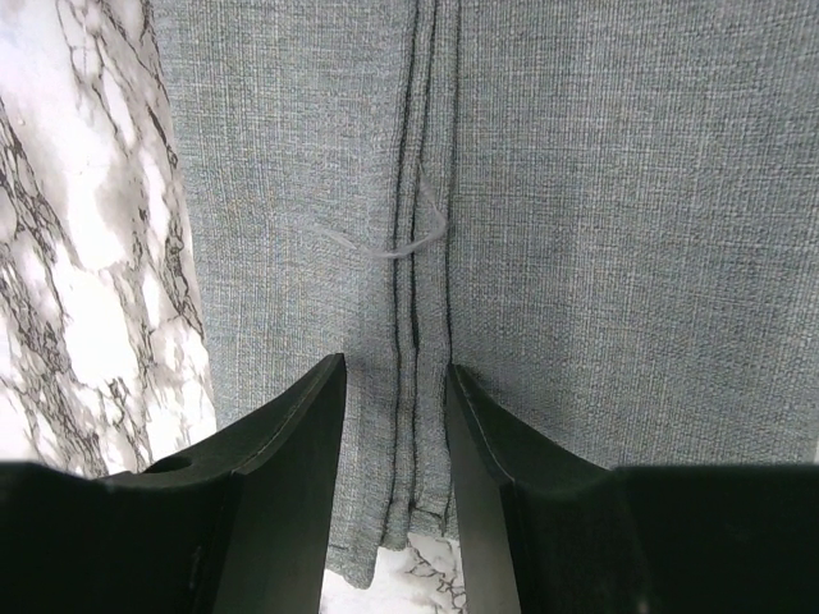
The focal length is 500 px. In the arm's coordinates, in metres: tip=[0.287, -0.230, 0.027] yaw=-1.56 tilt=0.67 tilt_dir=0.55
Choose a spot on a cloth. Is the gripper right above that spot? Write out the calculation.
Cloth: at (618, 152)
Going straight down, the gripper lands at: (391, 376)
Offset right in the picture ≈ 0.056 m
Offset up in the picture ≈ 0.062 m
Picture right, in the arm's axes = (cos(yaw), sin(yaw)) = (cos(-1.56), sin(-1.56)) = (0.011, -1.000)
Picture up, in the arm's axes = (-sin(yaw), cos(yaw)) = (1.000, 0.011)
Move = offset right * picture right + offset up * picture up = 0.056 * (0.011, -1.000) + 0.062 * (1.000, 0.011) = (0.063, -0.055) m
Goal = tip + move = (0.287, -0.230) + (0.063, -0.055) = (0.350, -0.285) m
Distance to move = sqrt(0.063^2 + (-0.055)^2) = 0.084 m
Lined up (within 0.02 m)? 0.084 >= 0.02, so no
